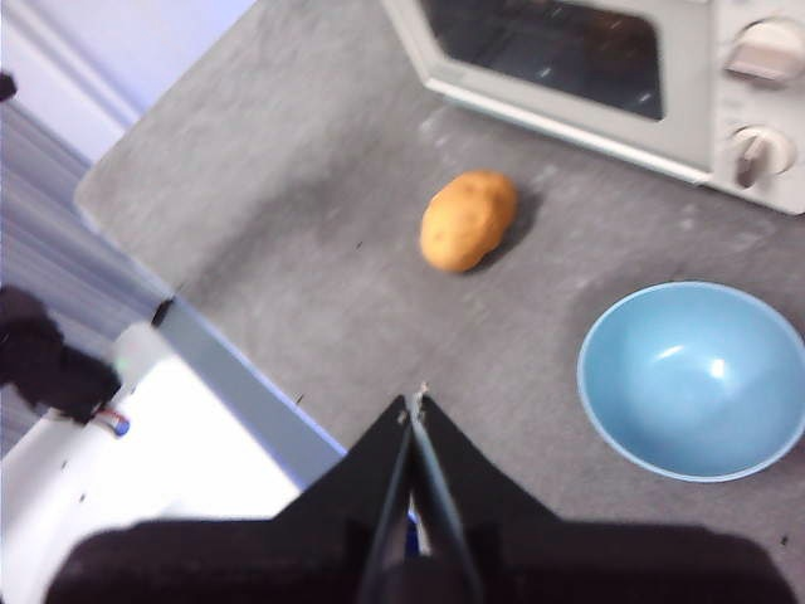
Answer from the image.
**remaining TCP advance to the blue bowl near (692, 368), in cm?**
22.1 cm

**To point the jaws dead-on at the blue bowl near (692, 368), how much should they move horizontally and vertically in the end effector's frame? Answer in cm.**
18.7 cm right / 10.7 cm down

